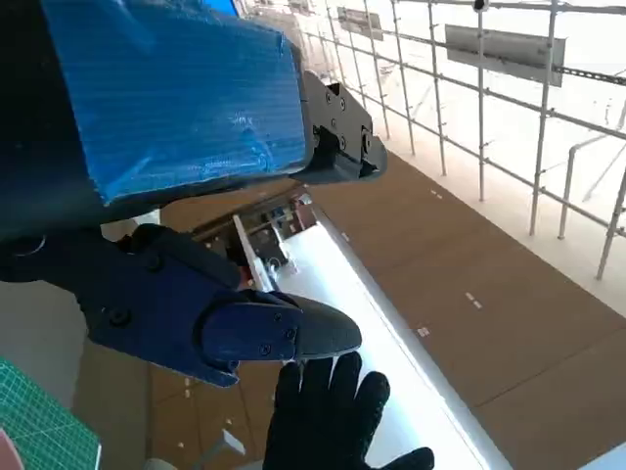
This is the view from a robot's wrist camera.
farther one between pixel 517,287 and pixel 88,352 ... Pixel 517,287.
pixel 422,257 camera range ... 2.39 meters.
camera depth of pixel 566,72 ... 2.33 meters.
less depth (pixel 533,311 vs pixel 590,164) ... Pixel 533,311.
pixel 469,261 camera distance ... 2.25 meters.
